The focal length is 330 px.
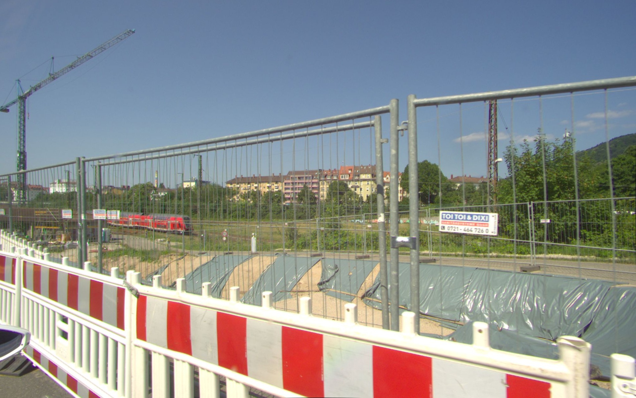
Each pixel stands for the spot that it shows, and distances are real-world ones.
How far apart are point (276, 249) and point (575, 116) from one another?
27.6 m

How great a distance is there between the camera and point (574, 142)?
15.1 metres

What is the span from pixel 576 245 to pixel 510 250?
2344 mm

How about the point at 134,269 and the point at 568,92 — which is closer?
the point at 568,92

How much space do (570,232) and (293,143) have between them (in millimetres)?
15823

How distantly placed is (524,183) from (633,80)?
15578 millimetres

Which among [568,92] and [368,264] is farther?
[368,264]

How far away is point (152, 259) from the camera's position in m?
26.2

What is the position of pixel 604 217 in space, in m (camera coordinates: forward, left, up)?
(13.34, -11.73, -0.48)

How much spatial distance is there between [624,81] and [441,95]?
0.58m

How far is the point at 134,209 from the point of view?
2912 millimetres

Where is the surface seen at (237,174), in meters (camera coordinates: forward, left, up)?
(2.21, 0.55, 0.20)

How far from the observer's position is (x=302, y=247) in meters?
26.1

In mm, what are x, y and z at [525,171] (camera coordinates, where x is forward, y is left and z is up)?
(15353, -9767, 1524)

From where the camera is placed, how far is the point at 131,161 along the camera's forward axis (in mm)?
3255

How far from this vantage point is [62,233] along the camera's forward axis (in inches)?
2082

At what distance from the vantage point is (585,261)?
11.6 metres

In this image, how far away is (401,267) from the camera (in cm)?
1202

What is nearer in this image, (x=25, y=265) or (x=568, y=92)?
(x=568, y=92)

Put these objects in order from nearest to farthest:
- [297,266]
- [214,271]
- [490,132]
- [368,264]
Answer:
1. [368,264]
2. [297,266]
3. [214,271]
4. [490,132]

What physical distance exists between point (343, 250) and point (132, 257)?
1818 centimetres

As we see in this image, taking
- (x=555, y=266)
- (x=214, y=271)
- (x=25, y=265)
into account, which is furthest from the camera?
(x=214, y=271)

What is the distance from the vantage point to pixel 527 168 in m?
15.2
